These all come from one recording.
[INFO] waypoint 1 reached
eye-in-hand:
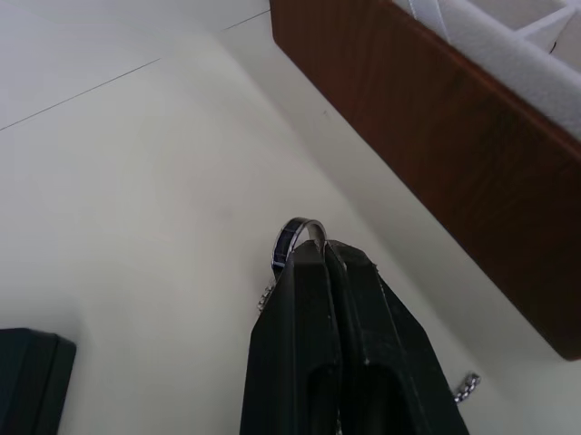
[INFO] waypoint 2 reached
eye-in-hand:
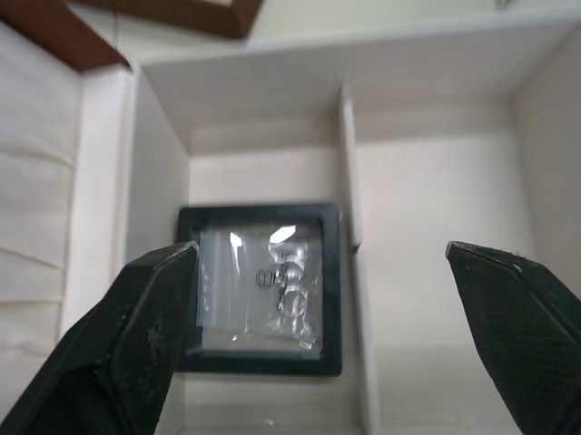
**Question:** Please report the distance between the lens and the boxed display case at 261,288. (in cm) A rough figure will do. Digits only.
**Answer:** 15

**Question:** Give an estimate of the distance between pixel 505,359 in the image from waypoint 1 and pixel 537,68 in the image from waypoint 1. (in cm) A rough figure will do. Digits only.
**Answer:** 8

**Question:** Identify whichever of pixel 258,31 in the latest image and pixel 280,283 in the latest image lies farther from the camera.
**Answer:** pixel 258,31 in the latest image

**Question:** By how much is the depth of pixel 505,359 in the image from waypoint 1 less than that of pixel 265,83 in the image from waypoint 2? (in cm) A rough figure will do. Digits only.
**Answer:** 4

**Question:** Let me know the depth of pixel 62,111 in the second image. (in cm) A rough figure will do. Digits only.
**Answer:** 13

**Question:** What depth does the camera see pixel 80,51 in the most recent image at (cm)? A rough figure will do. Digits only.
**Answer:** 13

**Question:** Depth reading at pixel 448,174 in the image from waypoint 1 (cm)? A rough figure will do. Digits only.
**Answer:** 11

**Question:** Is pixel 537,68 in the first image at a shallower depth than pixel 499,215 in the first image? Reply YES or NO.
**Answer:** YES

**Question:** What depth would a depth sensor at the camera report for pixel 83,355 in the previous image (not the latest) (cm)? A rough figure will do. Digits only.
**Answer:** 11

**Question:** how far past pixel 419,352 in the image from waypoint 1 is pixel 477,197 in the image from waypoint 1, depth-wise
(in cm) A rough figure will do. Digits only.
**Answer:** 4

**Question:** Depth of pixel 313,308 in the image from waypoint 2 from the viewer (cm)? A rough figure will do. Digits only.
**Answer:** 15

